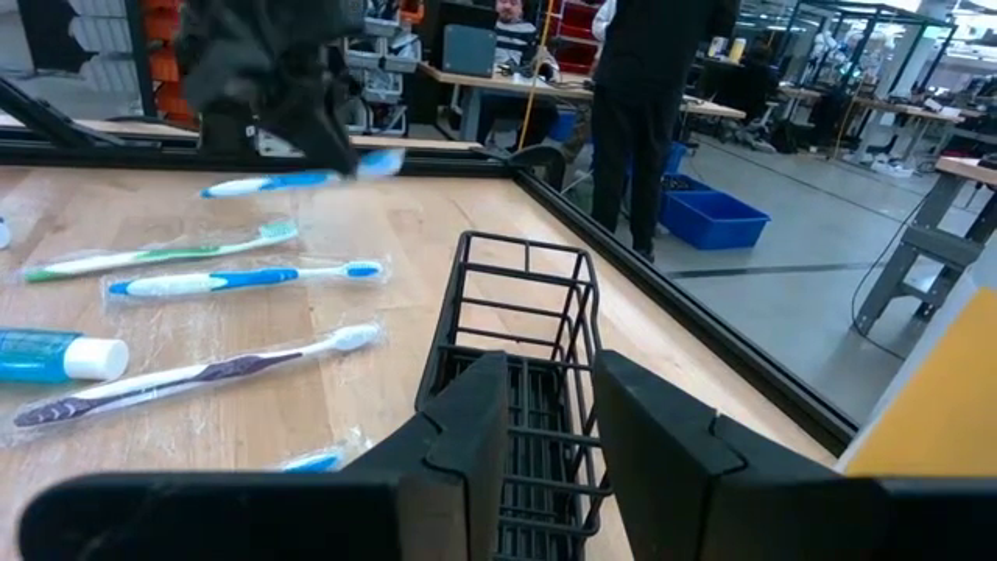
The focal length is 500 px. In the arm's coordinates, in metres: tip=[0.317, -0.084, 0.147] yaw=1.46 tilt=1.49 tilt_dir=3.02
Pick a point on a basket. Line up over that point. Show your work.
Basket: pixel (522, 359)
Spot straight below the gripper: below the image
Error right in the image ≈ 0.020 m
Error up in the image ≈ 0.190 m
Image right, in the arm's axes = (cos(yaw), sin(yaw)) = (cos(1.46), sin(1.46)) = (0.111, 0.994)
Image up, in the arm's axes = (-sin(yaw), cos(yaw)) = (-0.994, 0.111)
Move = error right × image right + error up × image up = 0.020 × (0.111, 0.994) + 0.190 × (-0.994, 0.111) = (-0.187, 0.041) m
New position = tip + move = (0.317, -0.084) + (-0.187, 0.041) = (0.130, -0.043) m
Length of the move = √((-0.187)² + 0.041²) = 0.191 m
Lined up before the move (within 0.02 m)? 0.191 ≥ 0.02, so no
